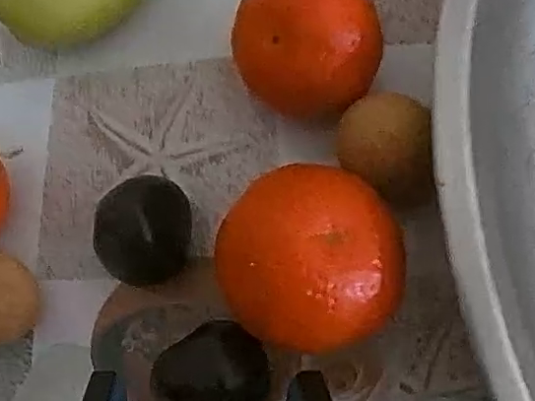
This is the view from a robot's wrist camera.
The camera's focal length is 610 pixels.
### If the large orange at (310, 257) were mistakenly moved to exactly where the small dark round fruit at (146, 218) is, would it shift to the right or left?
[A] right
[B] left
B

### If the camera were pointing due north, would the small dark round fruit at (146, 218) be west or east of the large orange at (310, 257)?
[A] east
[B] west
B

